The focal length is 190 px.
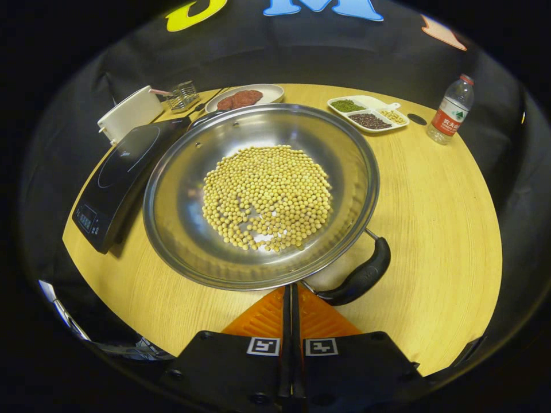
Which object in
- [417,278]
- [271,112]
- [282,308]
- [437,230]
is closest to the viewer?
[282,308]

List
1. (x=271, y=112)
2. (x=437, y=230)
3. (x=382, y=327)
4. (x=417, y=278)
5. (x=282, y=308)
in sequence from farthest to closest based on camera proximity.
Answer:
(x=271, y=112) > (x=437, y=230) > (x=417, y=278) > (x=382, y=327) > (x=282, y=308)

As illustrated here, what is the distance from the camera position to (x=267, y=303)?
112 millimetres

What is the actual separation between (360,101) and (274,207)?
375 mm

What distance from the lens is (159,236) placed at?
0.551 feet

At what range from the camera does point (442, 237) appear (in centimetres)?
16.9

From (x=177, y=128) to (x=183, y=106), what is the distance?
238 millimetres

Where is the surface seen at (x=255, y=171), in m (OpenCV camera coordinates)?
(-0.028, -0.054, 0.245)

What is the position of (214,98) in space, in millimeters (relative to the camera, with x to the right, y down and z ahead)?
(-180, -342, 415)

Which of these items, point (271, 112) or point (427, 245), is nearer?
point (427, 245)

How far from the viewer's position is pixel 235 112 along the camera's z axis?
24.6 cm

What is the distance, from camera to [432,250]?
6.46 inches

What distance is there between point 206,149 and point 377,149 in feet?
0.92

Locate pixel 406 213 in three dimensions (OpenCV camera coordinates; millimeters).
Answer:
(172, 9, 200)

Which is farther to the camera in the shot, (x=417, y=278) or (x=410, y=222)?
(x=410, y=222)

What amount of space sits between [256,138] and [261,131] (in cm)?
1.5

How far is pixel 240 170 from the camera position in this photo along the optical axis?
0.819 ft

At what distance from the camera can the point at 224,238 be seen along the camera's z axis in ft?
0.66

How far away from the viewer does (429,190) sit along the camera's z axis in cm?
21.1

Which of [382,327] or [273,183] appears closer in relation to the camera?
[382,327]

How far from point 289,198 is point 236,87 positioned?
59.9 cm

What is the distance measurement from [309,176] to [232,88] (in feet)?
1.87

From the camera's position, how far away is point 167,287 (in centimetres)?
19.4
